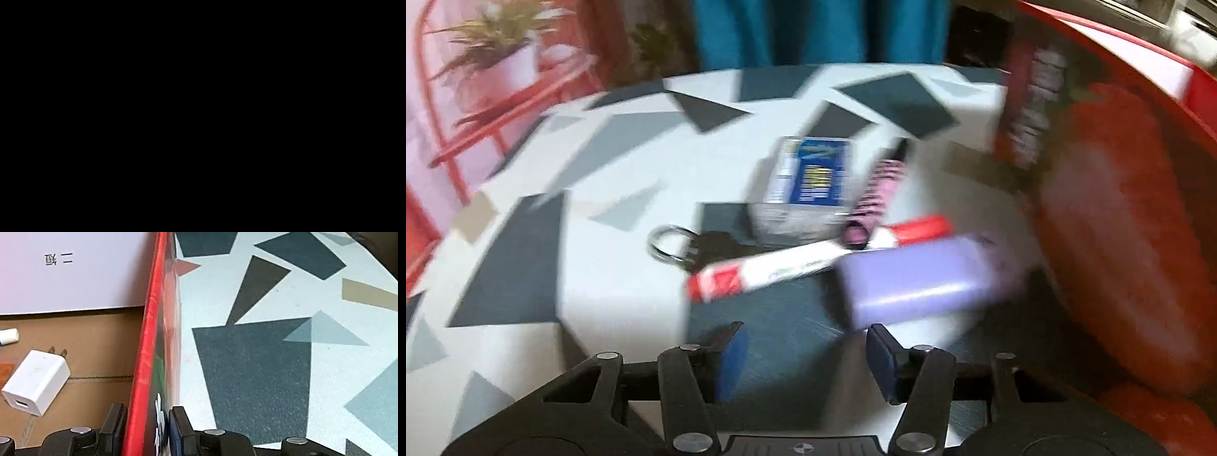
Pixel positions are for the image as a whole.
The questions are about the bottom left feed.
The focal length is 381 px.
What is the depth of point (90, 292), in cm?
36.2
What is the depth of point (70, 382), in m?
0.30
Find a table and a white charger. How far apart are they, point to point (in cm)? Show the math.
Table: pixel (315, 352), depth ≈ 30.4 cm
White charger: pixel (36, 383), depth ≈ 27.3 cm
Gap across the image ≈ 22.9 cm
Depth gap = 30.4 - 27.3 = 3.1 cm
Straight-line distance = sqrt(gap across the image^2 + depth gap^2) = sqrt(22.9^2 + 3.1^2) = 23.1 cm
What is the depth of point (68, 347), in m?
0.34
